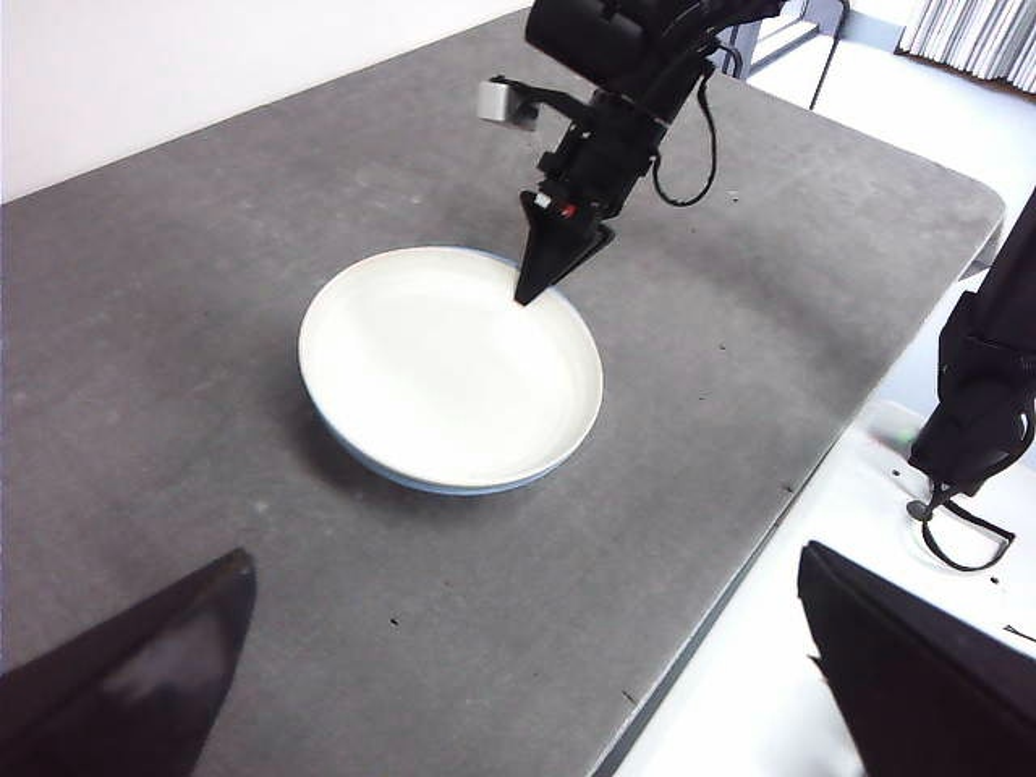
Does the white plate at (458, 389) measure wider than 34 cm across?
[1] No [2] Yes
1
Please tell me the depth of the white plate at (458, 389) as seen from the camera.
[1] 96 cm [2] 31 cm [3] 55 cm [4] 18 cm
3
